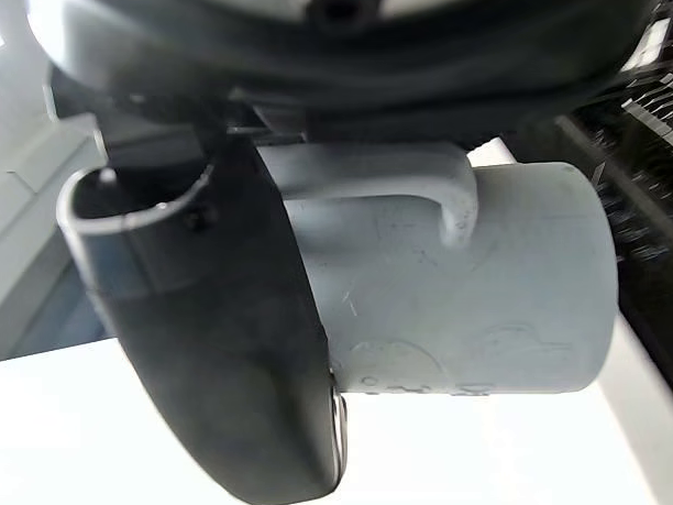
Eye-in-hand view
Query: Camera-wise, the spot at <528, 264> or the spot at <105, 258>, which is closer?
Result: The nearer to the camera, of the spot at <528, 264> and the spot at <105, 258>, is the spot at <105, 258>.
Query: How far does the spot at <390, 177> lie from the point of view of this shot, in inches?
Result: In this image, the depth of the spot at <390, 177> is roughly 2.5 in.
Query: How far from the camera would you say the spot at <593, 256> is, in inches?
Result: In camera coordinates, the spot at <593, 256> has a depth of 2.9 in.
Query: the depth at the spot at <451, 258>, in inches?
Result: The spot at <451, 258> appears at a camera distance of 2.9 in.
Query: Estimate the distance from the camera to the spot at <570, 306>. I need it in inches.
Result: In this image, the depth of the spot at <570, 306> is roughly 2.9 in.
